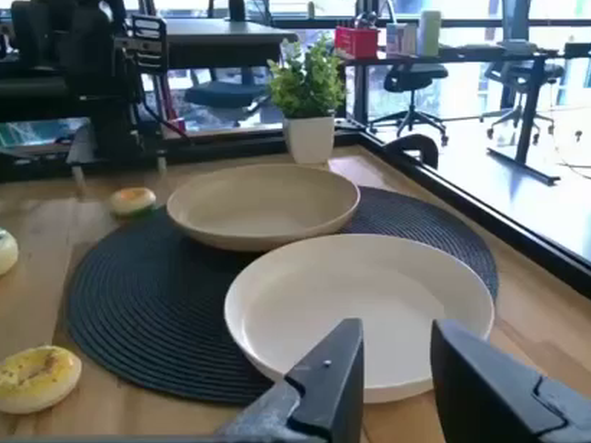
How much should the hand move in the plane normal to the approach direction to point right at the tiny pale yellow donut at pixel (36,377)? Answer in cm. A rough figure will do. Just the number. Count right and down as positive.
-21, 11
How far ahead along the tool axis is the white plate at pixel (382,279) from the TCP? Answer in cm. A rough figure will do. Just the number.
28
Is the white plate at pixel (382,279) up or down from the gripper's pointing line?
down
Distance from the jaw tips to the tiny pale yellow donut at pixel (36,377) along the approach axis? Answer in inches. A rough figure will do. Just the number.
5
